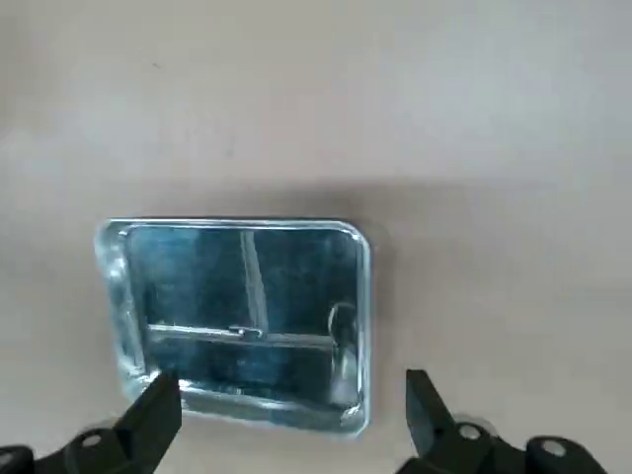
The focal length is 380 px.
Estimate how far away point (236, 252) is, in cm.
35.9
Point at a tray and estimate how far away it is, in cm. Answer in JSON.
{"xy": [236, 320], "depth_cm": 37.8}
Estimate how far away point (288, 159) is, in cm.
33.1
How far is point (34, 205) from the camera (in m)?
0.41
